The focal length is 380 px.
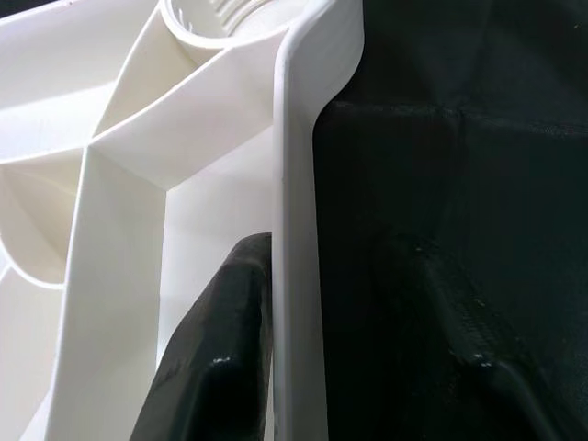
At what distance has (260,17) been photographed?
0.13 m

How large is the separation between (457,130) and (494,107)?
0.01 meters

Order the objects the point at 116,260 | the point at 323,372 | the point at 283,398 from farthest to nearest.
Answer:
the point at 116,260, the point at 323,372, the point at 283,398

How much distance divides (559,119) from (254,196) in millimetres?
90

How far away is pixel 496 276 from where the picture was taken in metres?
0.09

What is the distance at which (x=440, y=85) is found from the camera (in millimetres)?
113

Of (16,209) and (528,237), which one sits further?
(16,209)

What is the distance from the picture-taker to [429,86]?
0.373 feet

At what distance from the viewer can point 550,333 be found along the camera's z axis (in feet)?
0.28

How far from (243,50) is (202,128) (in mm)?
34

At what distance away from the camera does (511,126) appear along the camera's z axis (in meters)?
0.10

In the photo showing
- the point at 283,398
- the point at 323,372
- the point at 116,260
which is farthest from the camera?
the point at 116,260

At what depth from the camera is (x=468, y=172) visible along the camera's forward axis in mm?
102

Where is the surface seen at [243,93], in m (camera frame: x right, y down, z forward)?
(-0.016, -0.036, 0.107)

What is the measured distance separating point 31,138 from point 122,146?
3.67 inches

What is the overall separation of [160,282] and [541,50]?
0.452 ft

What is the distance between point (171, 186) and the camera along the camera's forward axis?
13.7cm

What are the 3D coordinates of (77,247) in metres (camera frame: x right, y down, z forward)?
(-0.060, 0.008, 0.102)

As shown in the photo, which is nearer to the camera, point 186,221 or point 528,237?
point 528,237

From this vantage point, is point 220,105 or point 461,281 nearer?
point 461,281

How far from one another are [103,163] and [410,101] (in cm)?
9.7

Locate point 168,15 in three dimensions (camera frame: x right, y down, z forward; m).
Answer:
(-0.036, -0.058, 0.105)

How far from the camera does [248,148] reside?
127 mm
